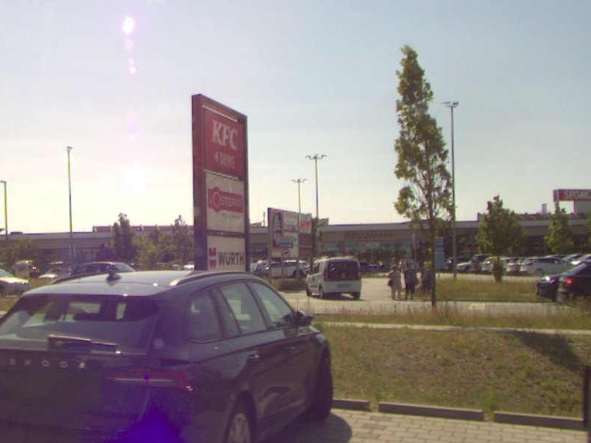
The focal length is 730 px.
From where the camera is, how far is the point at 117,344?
13.4 feet

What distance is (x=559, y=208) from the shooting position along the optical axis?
67.6m

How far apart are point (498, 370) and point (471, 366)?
435 mm

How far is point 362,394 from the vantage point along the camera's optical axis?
927 cm

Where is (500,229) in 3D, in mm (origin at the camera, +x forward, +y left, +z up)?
(45901, -11477, -543)

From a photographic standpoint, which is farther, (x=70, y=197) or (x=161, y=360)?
(x=70, y=197)

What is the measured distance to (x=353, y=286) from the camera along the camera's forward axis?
33.7m

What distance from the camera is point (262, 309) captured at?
225 inches

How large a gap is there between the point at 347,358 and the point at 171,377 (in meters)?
9.67

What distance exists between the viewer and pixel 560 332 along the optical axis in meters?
18.0

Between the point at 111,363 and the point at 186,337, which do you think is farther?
the point at 186,337

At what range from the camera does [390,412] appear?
25.9ft

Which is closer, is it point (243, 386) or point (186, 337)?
point (186, 337)

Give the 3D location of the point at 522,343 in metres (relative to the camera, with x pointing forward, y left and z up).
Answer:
(14.91, -4.17, -2.26)

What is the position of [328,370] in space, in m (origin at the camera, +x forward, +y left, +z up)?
(7.24, -0.31, -1.39)

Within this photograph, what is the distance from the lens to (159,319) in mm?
4258

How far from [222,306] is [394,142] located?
636 inches

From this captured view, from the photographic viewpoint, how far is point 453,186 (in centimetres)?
2057

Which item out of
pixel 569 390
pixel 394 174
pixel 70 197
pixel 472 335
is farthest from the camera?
pixel 70 197

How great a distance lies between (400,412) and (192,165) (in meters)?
7.01

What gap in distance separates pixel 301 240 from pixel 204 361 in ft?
145

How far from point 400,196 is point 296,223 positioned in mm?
27408

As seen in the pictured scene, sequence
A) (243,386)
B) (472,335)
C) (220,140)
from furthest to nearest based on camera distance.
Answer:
(472,335) → (220,140) → (243,386)
